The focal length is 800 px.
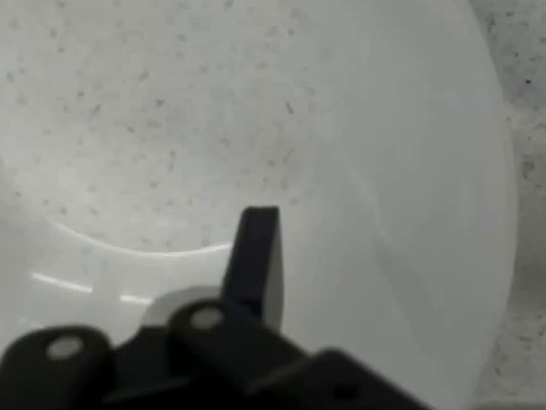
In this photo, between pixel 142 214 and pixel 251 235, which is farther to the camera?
pixel 142 214

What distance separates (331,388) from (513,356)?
19.2 centimetres

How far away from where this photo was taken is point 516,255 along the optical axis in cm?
25.2

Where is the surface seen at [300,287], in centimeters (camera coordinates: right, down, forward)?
(0.9, 2.7, 26.4)

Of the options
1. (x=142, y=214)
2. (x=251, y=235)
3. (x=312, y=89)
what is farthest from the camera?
(x=142, y=214)

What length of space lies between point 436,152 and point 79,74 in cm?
11.1

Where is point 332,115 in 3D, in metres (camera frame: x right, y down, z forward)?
(0.018, -0.027, 0.241)

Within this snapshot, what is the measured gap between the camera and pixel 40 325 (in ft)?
0.89

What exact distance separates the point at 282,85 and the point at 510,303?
103 mm

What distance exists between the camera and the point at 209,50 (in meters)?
0.24

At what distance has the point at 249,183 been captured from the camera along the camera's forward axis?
253mm

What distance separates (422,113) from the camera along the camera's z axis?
23.6 centimetres

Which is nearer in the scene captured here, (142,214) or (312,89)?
(312,89)

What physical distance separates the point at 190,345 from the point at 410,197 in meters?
0.15

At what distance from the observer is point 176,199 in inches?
10.20

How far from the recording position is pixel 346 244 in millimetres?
257

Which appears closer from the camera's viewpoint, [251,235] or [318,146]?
[251,235]

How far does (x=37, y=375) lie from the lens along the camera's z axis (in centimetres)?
10.6

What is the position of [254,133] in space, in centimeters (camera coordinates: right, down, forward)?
(-0.5, -2.2, 24.6)

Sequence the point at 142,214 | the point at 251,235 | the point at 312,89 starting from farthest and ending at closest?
1. the point at 142,214
2. the point at 312,89
3. the point at 251,235

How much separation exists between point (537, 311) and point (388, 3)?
0.11 m

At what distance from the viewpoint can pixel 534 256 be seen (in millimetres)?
251

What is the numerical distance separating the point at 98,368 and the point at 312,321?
0.16 meters
